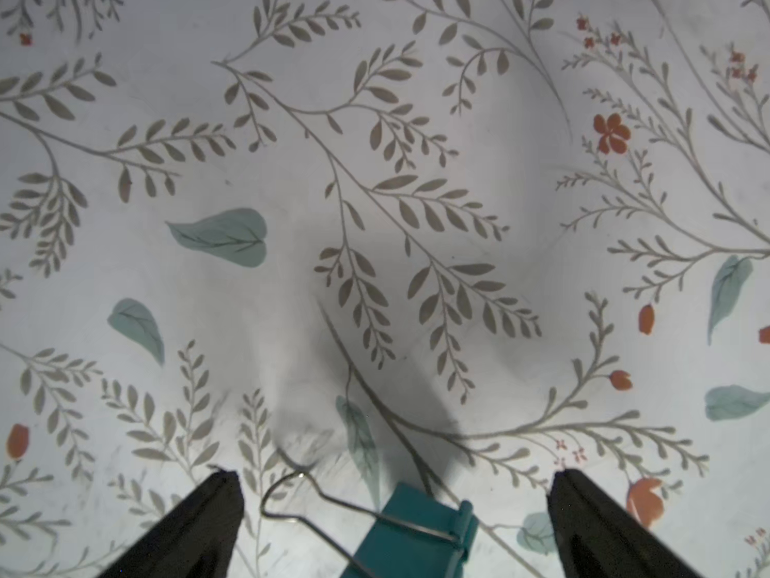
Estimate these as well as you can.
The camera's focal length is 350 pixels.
Q: Report the horizontal and vertical correction that brings the gripper in line with the teal binder clip. Answer in centimeters. Round it. Digits only. Use signs: + is right and up.
A: [0, -1]
